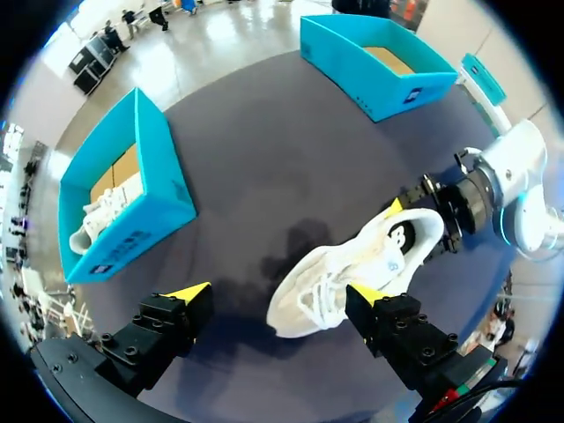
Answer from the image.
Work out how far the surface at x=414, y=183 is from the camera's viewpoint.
0.306 metres
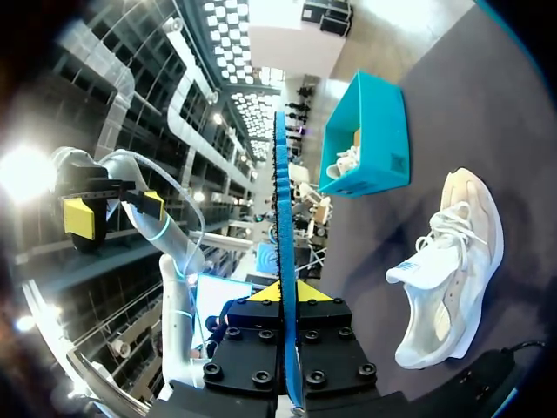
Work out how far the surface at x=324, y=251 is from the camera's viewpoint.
3.139 metres
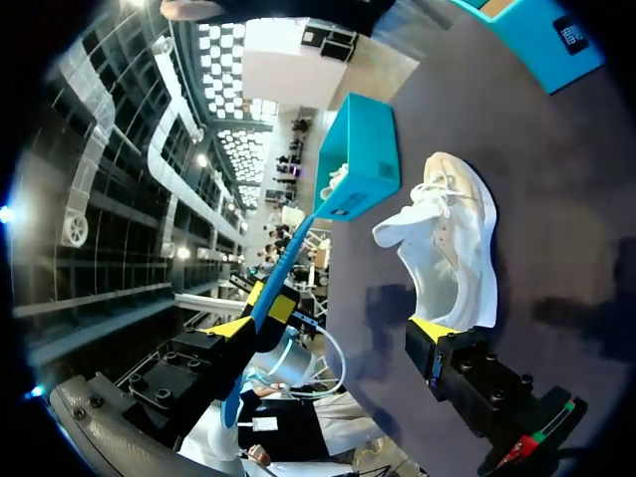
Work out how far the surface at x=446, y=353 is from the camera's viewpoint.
0.060 metres
